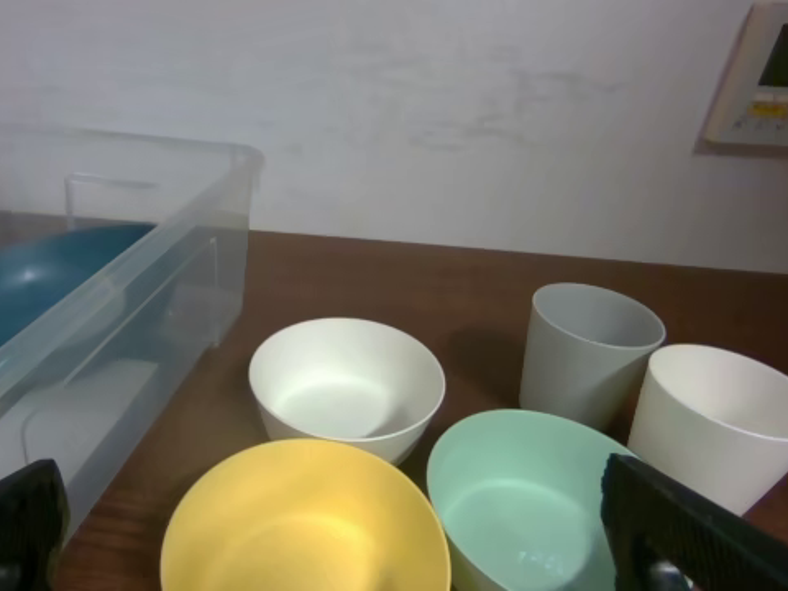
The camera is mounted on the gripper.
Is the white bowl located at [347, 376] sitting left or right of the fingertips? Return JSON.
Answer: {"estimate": "right"}
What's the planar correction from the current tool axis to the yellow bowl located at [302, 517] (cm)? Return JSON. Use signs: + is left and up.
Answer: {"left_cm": 1, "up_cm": -15}
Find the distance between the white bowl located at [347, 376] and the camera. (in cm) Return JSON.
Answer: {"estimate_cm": 38}
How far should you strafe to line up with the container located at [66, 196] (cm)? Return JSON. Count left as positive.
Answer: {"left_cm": 22}
